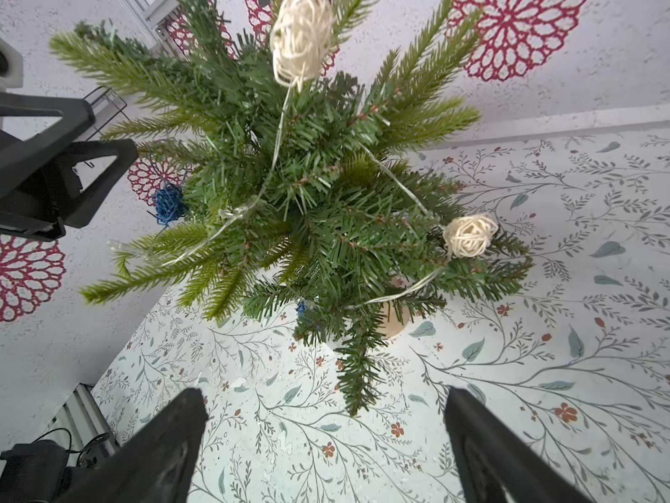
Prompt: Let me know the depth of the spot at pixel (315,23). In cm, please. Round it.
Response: 12 centimetres

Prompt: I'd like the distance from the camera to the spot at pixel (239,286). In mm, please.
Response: 199 millimetres

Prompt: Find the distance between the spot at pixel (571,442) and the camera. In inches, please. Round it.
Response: 10 inches

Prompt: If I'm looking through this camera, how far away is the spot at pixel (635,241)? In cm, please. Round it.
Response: 33 centimetres

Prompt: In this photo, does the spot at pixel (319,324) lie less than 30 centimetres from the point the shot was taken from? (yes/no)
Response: yes

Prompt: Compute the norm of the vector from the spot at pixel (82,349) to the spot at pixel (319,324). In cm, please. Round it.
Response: 79 centimetres

